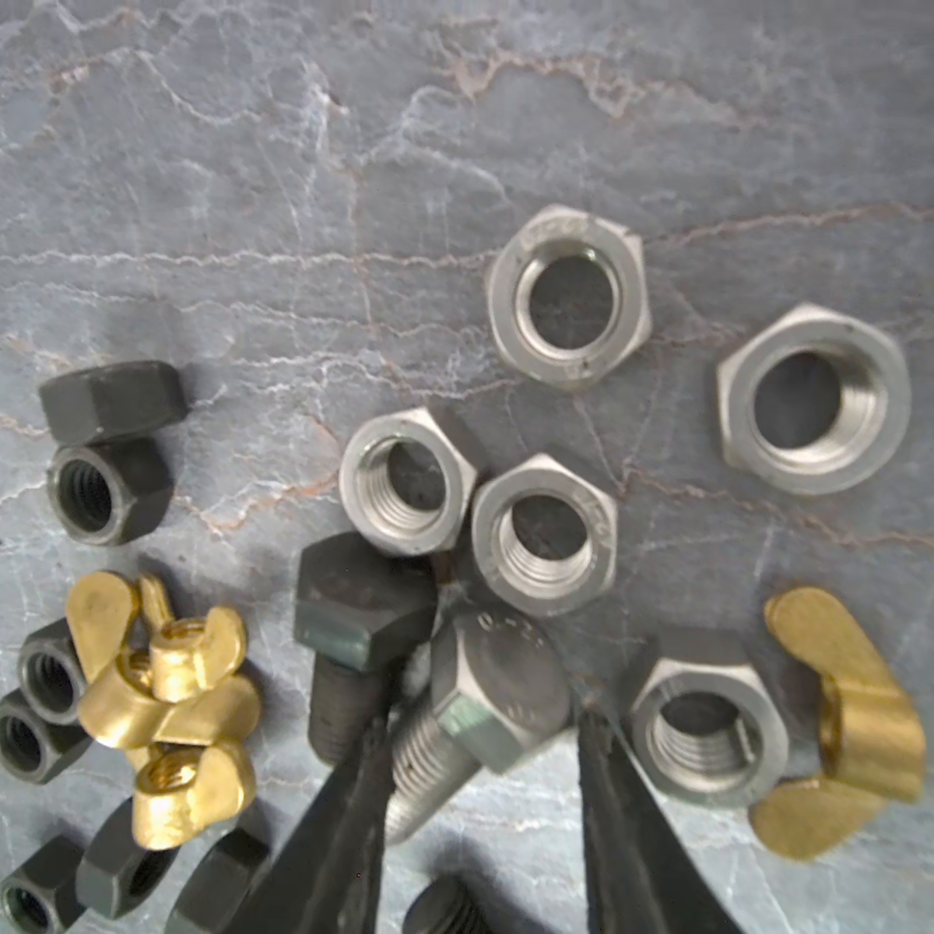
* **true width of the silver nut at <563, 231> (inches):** 1.0
